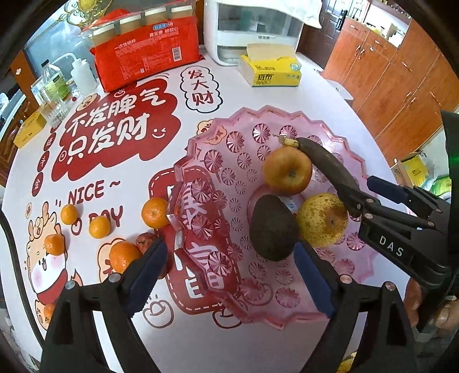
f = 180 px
(1) If you measured from the camera, would the red-yellow apple or the speckled pear be closer? Tell me briefly.
Solution: Closer: the speckled pear
(2) How much jaw opening does the red-yellow apple require? Tell me briefly.
Solution: 6.2 cm
(3) I'm wondering how far the blackened banana at (326, 166) is from the dark avocado at (272, 228). Tell me briefly.
Solution: approx 11.5 cm
(4) Checking: how far is the speckled pear at (322, 219) from the red-yellow apple at (287, 169)? Tell me briefly.
Solution: ~7.1 cm
(5) So which is further, the blackened banana or the yellow tissue box? Tell me briefly.
Solution: the yellow tissue box
